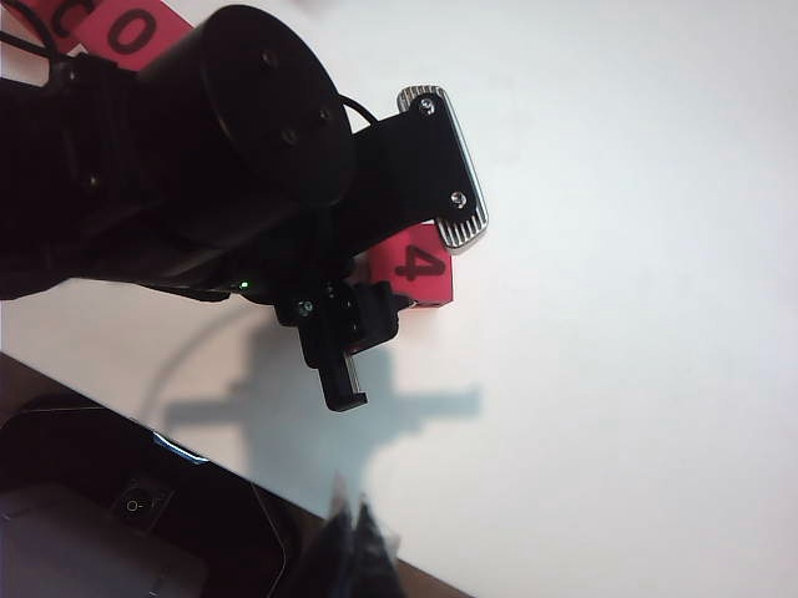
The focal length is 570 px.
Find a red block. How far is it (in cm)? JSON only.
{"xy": [414, 261], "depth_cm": 35.1}
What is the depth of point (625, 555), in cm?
40.4
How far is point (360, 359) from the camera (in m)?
0.391
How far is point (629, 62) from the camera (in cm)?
44.1
